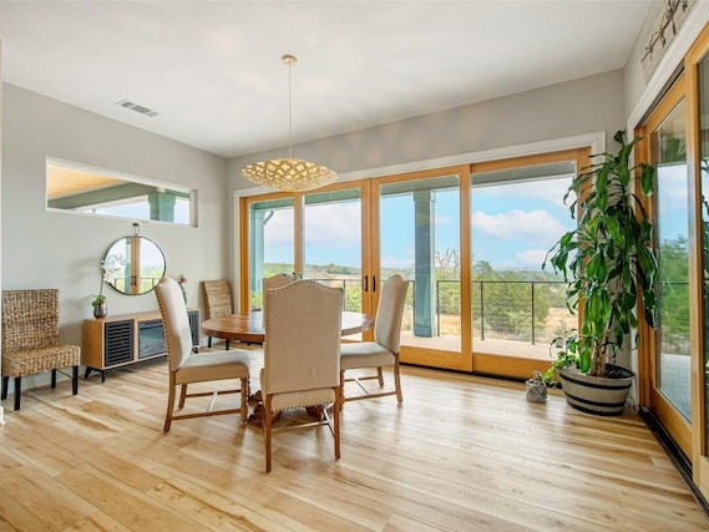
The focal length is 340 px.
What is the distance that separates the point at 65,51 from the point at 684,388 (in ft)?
16.5

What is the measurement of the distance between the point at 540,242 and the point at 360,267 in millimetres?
2038

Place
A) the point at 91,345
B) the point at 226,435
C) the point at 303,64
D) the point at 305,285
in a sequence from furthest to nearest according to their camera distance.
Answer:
the point at 91,345
the point at 303,64
the point at 226,435
the point at 305,285

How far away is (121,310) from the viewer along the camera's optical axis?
4057 millimetres

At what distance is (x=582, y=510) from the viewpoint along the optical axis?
1625 mm

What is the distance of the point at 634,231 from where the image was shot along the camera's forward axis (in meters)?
2.51

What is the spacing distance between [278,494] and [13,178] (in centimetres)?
375

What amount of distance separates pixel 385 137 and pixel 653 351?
330 cm

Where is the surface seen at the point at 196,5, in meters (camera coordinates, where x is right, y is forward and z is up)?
(-1.03, 2.23, 1.70)

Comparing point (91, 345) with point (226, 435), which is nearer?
point (226, 435)

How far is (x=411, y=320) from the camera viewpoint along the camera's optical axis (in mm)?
4089

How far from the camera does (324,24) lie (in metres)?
2.40

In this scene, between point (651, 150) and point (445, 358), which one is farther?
point (445, 358)

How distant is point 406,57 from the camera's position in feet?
9.21

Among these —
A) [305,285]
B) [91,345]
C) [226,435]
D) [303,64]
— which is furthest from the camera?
[91,345]

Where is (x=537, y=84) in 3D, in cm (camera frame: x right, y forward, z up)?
(174, 324, 173)

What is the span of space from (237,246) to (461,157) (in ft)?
11.7

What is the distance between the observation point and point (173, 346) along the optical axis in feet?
7.86

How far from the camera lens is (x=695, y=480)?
1727mm

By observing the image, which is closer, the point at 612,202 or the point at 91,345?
the point at 612,202

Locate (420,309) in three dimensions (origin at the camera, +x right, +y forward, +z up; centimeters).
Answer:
(78, 403, -51)

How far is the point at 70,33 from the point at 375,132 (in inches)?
114

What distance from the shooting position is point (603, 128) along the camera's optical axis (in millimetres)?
3047
